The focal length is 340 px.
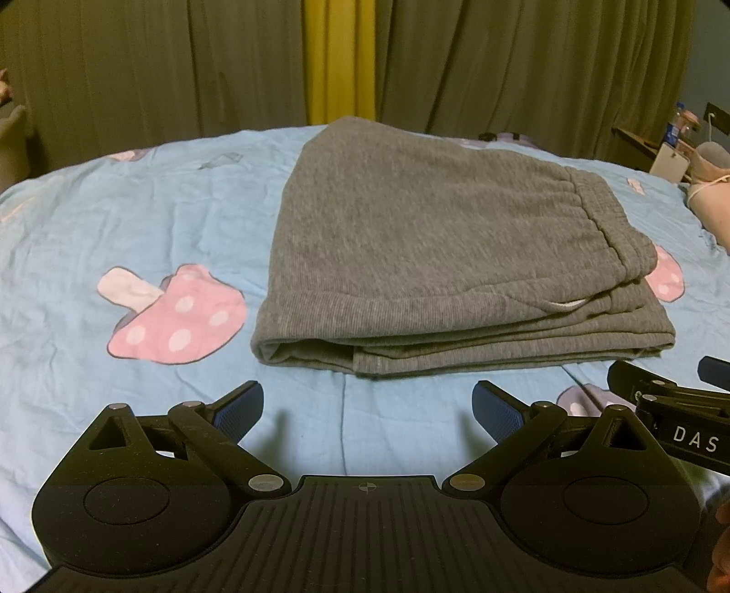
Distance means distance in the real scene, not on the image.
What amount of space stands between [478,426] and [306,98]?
1152 mm

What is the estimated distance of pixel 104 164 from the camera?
402mm

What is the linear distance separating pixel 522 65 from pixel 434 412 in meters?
1.336

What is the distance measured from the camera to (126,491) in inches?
1.94

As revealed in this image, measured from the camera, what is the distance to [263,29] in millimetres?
812

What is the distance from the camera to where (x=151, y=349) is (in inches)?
7.10

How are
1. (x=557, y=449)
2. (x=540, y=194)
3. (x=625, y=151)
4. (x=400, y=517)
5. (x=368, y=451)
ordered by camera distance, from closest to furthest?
(x=400, y=517), (x=557, y=449), (x=368, y=451), (x=540, y=194), (x=625, y=151)

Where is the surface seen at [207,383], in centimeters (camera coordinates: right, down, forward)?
(-8.2, 4.3, 16.9)

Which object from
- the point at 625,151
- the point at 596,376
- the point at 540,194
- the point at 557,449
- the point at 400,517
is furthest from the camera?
the point at 625,151

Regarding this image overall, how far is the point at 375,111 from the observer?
1027 millimetres

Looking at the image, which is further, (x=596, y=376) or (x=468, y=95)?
(x=468, y=95)

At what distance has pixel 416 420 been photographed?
161 millimetres

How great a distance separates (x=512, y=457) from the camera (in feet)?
0.219

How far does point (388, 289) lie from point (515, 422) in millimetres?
99

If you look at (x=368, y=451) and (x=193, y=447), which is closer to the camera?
(x=193, y=447)

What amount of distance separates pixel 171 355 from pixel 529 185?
0.930 ft

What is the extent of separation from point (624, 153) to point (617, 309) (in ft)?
4.610

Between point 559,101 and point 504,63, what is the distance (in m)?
0.286

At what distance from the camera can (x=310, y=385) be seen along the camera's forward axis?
0.174 metres

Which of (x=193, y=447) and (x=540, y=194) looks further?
(x=540, y=194)

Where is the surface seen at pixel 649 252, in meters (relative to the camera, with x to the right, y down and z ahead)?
(0.210, -0.038, 0.180)

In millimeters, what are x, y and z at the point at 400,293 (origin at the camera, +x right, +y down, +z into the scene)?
(21, -5, 174)

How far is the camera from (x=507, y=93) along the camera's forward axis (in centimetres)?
102.1
